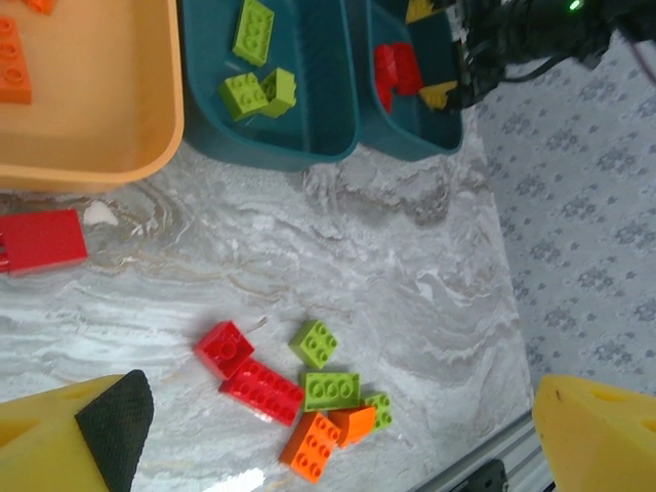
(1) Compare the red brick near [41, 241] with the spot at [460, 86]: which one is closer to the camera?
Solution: It's the red brick near [41, 241].
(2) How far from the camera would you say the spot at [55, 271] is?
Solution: 25.9 centimetres, roughly.
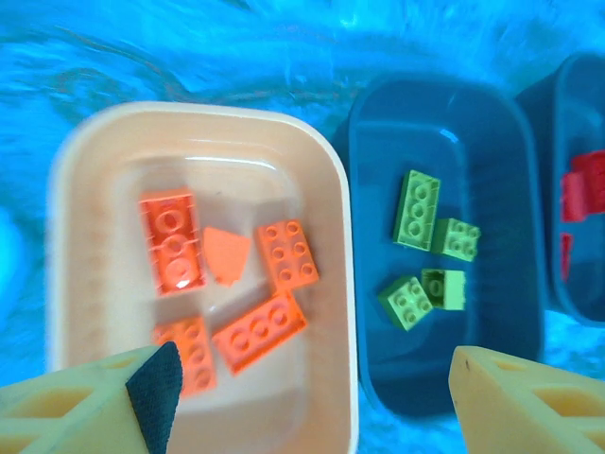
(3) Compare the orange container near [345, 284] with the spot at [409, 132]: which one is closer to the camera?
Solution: It's the orange container near [345, 284].
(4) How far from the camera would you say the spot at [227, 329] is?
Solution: 25.2 centimetres, roughly.
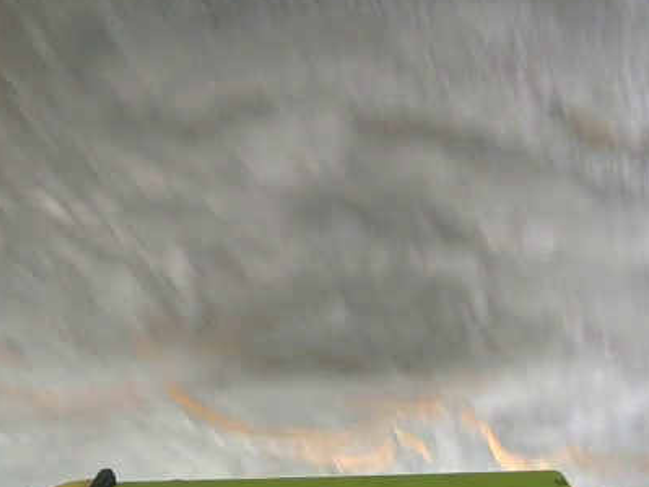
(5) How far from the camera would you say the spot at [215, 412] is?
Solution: 14.2 centimetres, roughly.
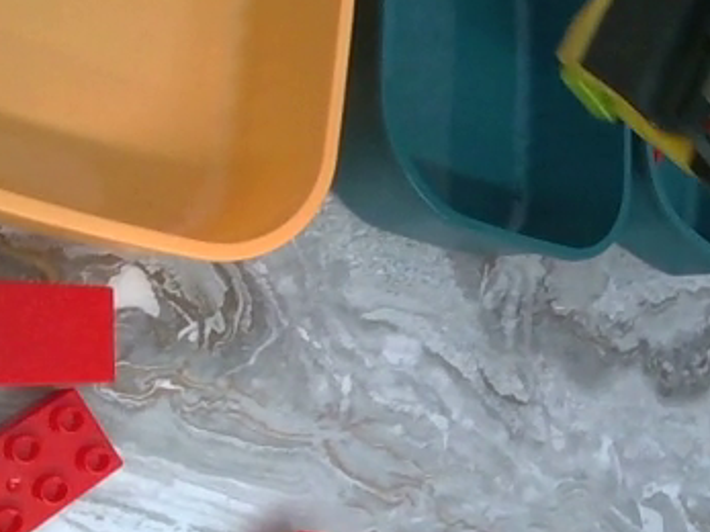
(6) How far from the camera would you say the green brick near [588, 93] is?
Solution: 30.9 centimetres, roughly.
